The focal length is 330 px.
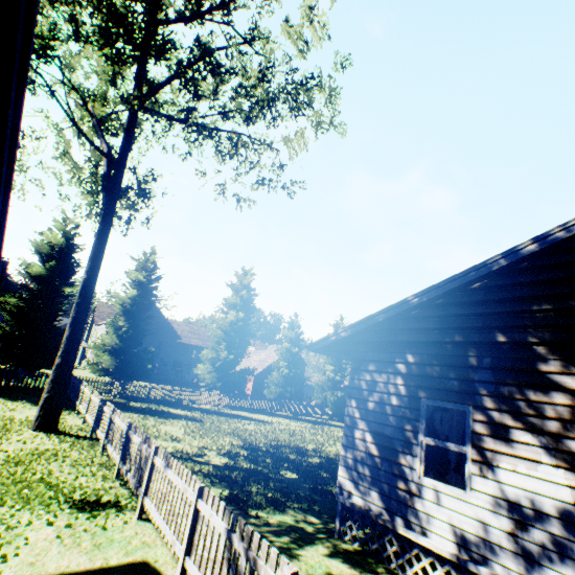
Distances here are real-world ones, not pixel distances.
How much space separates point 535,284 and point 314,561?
668 centimetres

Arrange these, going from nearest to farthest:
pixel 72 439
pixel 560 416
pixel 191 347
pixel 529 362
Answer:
pixel 560 416, pixel 529 362, pixel 72 439, pixel 191 347

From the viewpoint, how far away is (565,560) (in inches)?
183

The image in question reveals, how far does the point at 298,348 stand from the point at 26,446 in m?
28.3

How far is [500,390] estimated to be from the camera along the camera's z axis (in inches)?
233

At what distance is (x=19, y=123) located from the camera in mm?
4286

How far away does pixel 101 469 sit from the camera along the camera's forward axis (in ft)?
30.7

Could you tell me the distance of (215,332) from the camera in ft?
109

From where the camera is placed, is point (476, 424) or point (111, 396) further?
point (111, 396)

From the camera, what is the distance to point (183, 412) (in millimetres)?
23323

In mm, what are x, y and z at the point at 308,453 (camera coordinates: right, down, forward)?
(1060, 8195, 16314)

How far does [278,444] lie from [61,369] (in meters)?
10.5

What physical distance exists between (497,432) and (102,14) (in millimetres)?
18807

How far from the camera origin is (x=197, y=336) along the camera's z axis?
67.6 m

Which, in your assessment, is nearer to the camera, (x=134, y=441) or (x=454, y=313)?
(x=454, y=313)

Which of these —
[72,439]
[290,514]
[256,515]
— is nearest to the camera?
[256,515]

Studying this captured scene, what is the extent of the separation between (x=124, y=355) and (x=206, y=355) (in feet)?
23.9

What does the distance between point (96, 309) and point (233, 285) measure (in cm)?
3665

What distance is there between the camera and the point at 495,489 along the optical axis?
5.55 m

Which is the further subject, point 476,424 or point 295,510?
point 295,510

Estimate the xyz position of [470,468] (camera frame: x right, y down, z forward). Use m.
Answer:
(3.30, 3.27, 5.92)

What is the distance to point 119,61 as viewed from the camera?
45.3 ft

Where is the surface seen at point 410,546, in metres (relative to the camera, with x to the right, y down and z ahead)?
(2.40, 5.06, 6.41)
